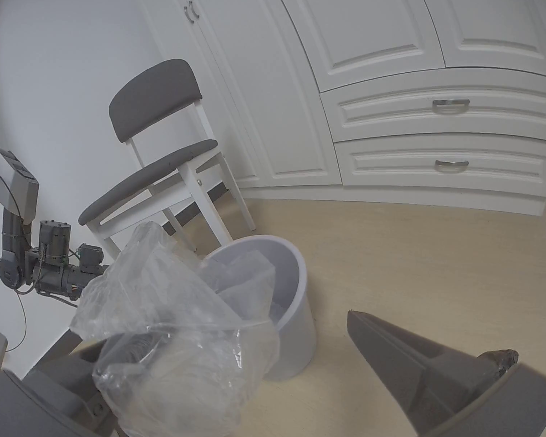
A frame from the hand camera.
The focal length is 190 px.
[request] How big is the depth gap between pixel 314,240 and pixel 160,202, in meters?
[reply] 0.289 m
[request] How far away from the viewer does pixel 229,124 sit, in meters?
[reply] 0.883 m
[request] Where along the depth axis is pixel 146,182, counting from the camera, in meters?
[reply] 0.327 m
